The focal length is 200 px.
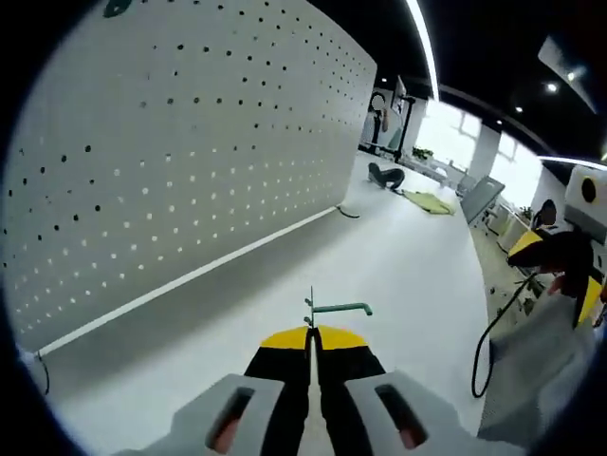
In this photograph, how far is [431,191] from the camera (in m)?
1.000

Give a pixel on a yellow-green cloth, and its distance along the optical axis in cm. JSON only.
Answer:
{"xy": [430, 201], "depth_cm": 73.7}

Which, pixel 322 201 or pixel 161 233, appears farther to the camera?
pixel 322 201

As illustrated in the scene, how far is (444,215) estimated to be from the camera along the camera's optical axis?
2.218ft

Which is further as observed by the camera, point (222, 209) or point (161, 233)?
point (222, 209)

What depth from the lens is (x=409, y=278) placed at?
0.306 m

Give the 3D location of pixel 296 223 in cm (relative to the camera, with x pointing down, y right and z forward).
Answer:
(-1.7, -2.4, 38.8)

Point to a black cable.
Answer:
[475, 363]

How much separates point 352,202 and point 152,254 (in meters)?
0.489

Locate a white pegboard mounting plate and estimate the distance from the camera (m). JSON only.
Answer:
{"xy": [179, 161], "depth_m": 0.151}

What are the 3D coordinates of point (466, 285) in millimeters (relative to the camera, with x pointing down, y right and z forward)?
(110, 328, 313)

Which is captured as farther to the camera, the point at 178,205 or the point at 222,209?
the point at 222,209

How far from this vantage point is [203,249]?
222 millimetres

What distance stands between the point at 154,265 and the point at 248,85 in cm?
21.7

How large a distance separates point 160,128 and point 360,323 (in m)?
0.291

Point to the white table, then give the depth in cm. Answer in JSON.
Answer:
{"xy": [398, 256], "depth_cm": 35.8}

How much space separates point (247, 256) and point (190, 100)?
0.219 m

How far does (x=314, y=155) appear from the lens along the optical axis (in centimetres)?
31.4

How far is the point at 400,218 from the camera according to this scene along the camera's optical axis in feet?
1.744

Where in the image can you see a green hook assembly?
(338, 308)

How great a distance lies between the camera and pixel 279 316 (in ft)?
0.687

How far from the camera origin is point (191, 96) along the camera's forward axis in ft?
0.405
